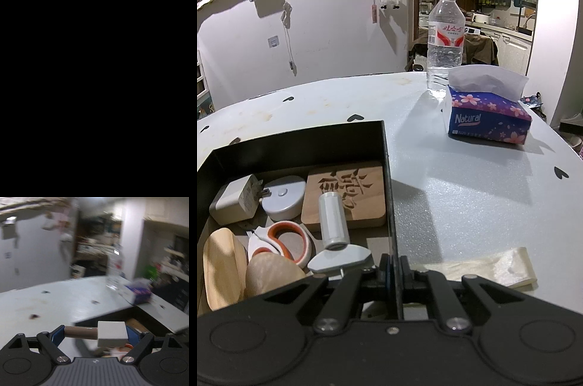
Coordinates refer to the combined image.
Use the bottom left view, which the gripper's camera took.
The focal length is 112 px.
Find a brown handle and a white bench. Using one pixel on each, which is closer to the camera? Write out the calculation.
Brown handle: at (80, 332), depth ≈ 12.7 cm
White bench: at (51, 305), depth ≈ 37.6 cm
Comparison: 12.7 < 37.6
Closer: brown handle
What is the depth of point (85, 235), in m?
2.97
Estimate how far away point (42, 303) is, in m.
0.38
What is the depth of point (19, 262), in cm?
80.6
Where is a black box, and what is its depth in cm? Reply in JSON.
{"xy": [110, 317], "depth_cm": 27.4}
